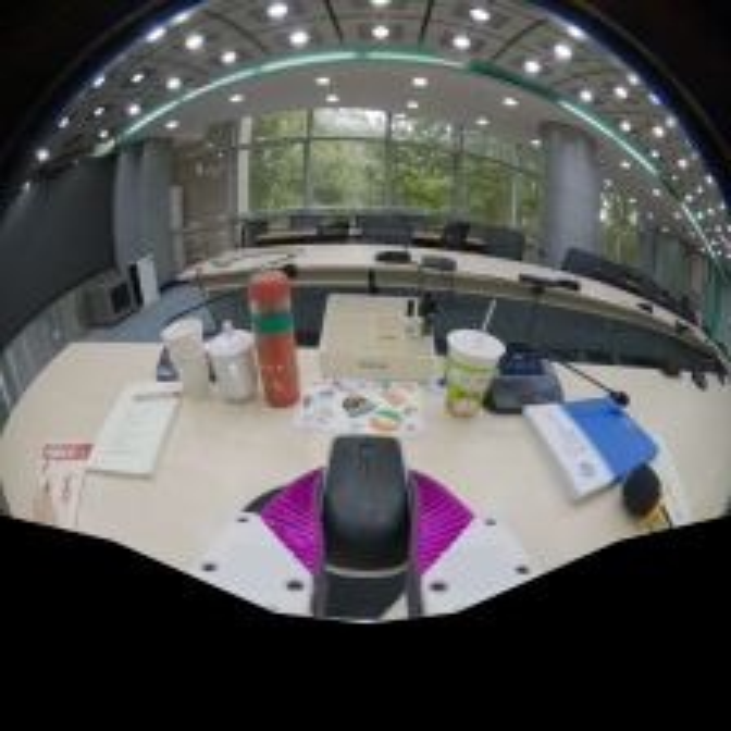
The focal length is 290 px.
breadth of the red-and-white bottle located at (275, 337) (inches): 2
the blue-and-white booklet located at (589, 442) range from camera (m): 0.36
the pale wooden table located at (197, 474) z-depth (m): 0.34
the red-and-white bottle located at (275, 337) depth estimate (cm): 42
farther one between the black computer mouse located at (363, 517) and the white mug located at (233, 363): white mug
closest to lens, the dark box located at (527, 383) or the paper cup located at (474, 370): paper cup
